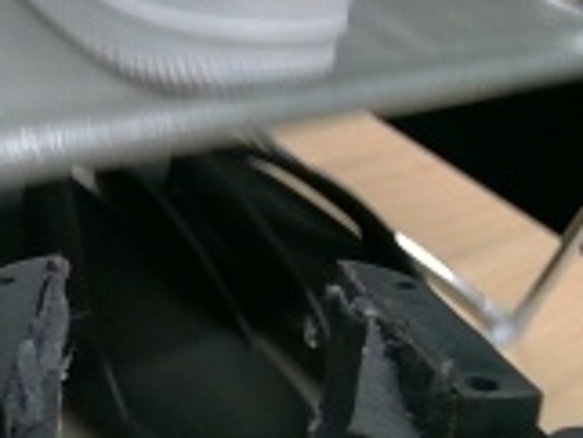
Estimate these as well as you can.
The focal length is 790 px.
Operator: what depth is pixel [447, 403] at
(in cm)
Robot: 8.0 cm.
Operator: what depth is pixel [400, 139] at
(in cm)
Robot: 69.9 cm.
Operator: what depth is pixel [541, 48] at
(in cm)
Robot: 31.6 cm.
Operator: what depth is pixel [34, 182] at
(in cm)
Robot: 39.9 cm.
